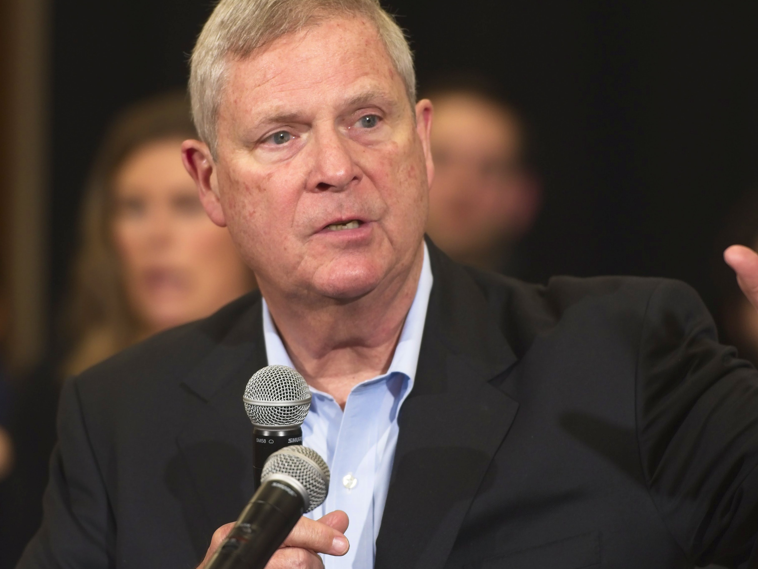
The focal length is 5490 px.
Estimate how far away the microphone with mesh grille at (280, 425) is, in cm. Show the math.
Opposite edges: (246, 385), (258, 486)
True span ≈ 8.1 cm
Span in pixels = √((258 - 246)² + (486 - 385)²) = 102 px
Distance = focal length × true span / span in pixels = 5490 × 8.1 / 102 = 436.0 cm
